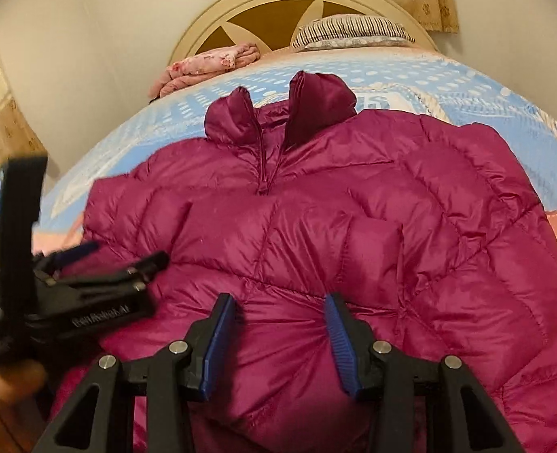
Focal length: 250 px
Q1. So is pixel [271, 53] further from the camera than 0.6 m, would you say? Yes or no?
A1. Yes.

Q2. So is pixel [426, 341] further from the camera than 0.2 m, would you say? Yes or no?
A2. No.

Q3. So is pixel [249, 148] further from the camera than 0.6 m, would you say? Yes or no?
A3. No.

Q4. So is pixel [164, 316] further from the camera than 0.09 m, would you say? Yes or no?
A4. Yes.

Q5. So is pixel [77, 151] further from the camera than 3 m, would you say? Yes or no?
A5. No.

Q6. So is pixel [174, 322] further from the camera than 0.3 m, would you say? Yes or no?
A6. No.

